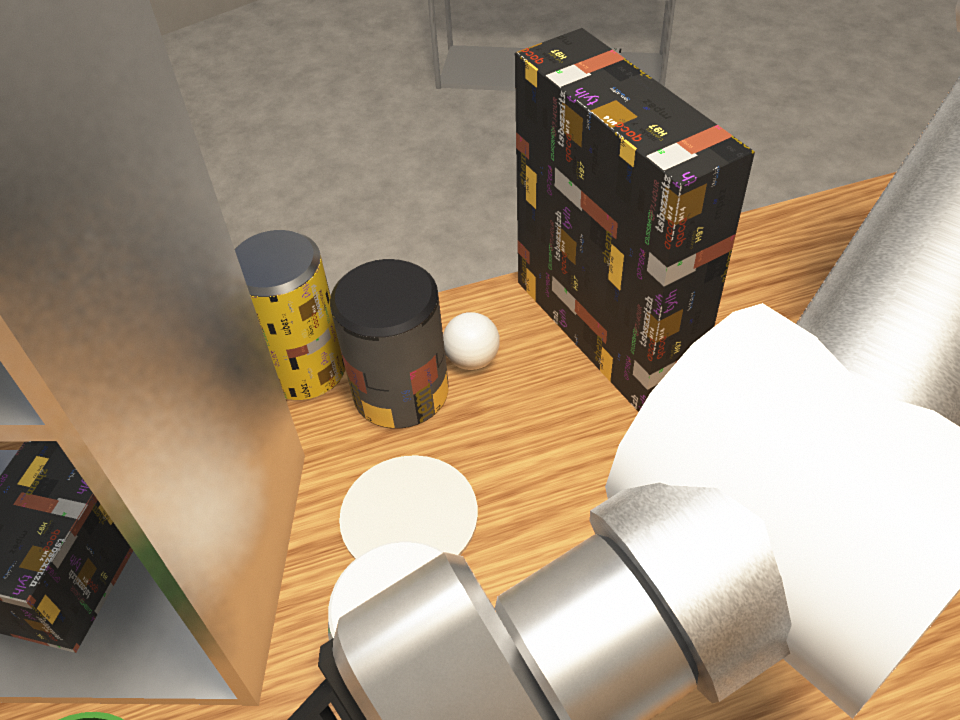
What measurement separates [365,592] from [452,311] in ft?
1.050

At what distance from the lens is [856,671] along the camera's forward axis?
0.269m

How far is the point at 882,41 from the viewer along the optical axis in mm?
2564

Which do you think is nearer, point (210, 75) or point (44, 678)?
point (44, 678)

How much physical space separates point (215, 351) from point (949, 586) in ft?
1.152

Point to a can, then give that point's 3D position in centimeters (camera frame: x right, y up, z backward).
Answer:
(293,311), at (-12.8, 3.3, -60.8)

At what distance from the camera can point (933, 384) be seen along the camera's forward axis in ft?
0.977

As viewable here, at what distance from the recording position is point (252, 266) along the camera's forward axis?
605 millimetres

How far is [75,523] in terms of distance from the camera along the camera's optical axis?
20.71 inches

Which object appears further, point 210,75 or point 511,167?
point 210,75

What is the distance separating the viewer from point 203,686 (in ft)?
1.743

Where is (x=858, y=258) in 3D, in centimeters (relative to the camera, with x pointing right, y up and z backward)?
(14.4, 3.9, -33.7)

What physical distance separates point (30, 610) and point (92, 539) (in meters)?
0.055

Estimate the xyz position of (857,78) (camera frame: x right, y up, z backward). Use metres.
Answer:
(1.044, 0.778, -2.447)

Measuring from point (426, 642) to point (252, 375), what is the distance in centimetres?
28.6

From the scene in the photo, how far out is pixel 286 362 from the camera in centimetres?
64.4

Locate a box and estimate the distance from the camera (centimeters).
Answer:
(53, 549), 51.5 centimeters

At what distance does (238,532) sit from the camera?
497 mm

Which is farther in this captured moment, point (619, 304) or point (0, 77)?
point (619, 304)
